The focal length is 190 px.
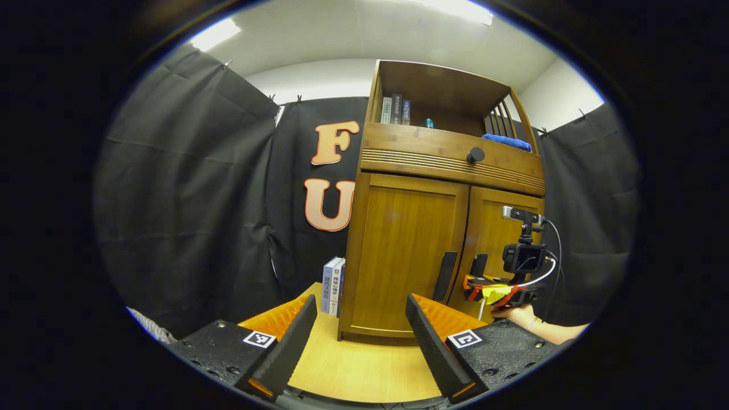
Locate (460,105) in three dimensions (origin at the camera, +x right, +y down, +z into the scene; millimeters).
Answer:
(495, -599, 699)

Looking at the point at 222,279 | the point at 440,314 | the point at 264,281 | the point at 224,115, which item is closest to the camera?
the point at 440,314

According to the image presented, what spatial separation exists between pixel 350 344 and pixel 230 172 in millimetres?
1001

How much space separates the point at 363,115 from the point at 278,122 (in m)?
0.60

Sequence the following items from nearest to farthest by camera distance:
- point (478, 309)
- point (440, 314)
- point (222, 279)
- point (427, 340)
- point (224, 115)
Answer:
point (427, 340) → point (440, 314) → point (478, 309) → point (224, 115) → point (222, 279)

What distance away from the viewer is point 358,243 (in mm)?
423

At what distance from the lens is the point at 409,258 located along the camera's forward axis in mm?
413

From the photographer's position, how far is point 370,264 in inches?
16.57

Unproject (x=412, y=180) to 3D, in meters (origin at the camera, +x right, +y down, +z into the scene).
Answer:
(0.114, -0.074, 0.416)

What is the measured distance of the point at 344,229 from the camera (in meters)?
1.03

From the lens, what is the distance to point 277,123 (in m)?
1.06

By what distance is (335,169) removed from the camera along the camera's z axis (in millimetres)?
1029

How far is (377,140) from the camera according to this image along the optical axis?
43.3cm

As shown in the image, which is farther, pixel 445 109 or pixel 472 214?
pixel 445 109

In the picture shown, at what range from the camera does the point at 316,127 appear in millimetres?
1052

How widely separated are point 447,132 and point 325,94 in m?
1.10

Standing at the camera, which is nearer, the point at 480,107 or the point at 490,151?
the point at 490,151

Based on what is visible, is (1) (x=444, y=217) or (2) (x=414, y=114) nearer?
(1) (x=444, y=217)

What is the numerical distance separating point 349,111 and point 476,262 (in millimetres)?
1143

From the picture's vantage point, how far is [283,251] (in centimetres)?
105.9

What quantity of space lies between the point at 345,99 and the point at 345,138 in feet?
1.18

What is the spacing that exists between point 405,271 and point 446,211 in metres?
0.19

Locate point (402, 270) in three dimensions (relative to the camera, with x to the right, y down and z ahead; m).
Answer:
(0.093, 0.171, 0.413)
